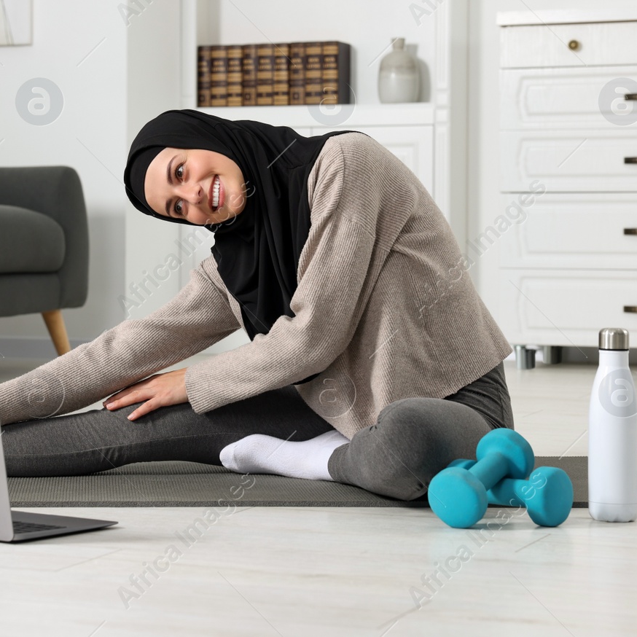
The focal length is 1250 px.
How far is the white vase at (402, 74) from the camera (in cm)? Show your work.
Edge pixels: (399, 37), (399, 103)
Actual span ≈ 21.6 cm
Span in the image = 103 - 37 = 66 px
Depth = focal length · actual span / span in the image = 1250 · 21.6 / 66 = 409.1 cm
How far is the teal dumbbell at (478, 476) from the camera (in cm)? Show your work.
Edge pixels: (436, 514), (526, 440)
Actual span ≈ 14.7 cm
Span in the image = √((526 - 436)² + (514 - 440)²) = 117 px
Depth = focal length · actual span / span in the image = 1250 · 14.7 / 117 = 157.1 cm
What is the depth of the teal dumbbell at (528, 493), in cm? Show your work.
Edge pixels: (434, 493), (572, 493)
Actual span ≈ 17.2 cm
Span in the image = 572 - 434 = 138 px
Depth = focal length · actual span / span in the image = 1250 · 17.2 / 138 = 155.8 cm
